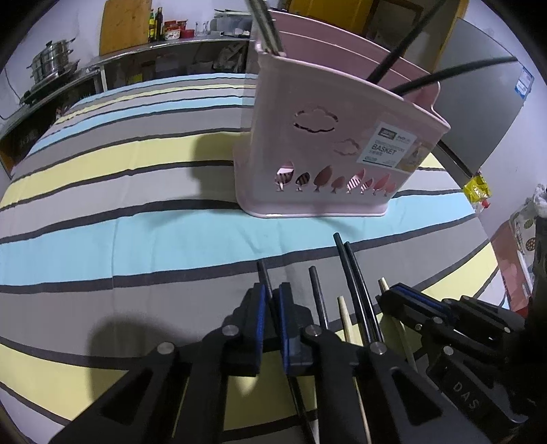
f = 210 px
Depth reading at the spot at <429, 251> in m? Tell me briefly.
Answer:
The spot at <429, 251> lies at roughly 0.172 meters from the camera.
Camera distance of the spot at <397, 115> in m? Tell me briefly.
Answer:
The z-distance from the camera to the spot at <397, 115> is 0.097 meters.
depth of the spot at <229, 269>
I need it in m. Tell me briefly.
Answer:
The spot at <229, 269> is at a depth of 0.126 meters.
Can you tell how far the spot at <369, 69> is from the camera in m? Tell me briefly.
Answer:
The spot at <369, 69> has a depth from the camera of 0.109 meters.
